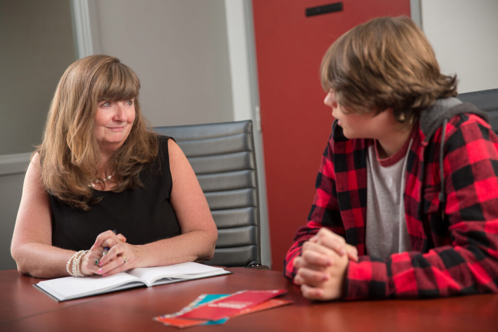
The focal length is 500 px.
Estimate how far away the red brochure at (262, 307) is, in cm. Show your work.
Edges: (157, 322), (292, 302)
True span: about 24.7 cm
Span in pixels = sqrt((292 - 157)^2 + (322 - 302)^2) = 136 px
Distance = focal length * true span / span in pixels = 500 * 24.7 / 136 = 90.8 cm
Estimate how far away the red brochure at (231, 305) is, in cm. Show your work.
Edges: (176, 316), (285, 291)
True span: about 21.2 cm
Span in pixels = sqrt((285 - 176)^2 + (316 - 291)^2) = 112 px
Distance = focal length * true span / span in pixels = 500 * 21.2 / 112 = 94.6 cm
